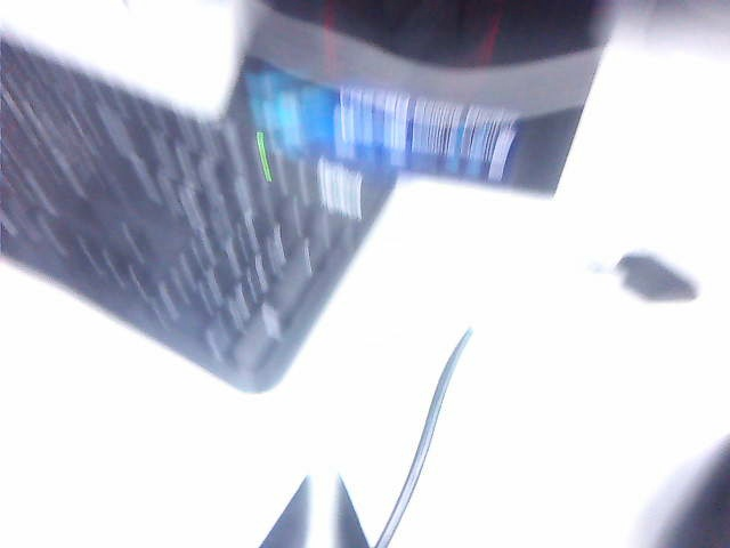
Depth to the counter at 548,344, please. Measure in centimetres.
26.4 centimetres
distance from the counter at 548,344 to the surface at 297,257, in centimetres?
13.8 centimetres
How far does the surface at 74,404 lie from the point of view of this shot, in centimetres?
28.1 centimetres
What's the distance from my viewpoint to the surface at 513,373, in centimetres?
26.2 centimetres
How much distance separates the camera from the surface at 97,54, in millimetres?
380 millimetres
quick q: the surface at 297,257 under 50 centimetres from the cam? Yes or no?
yes
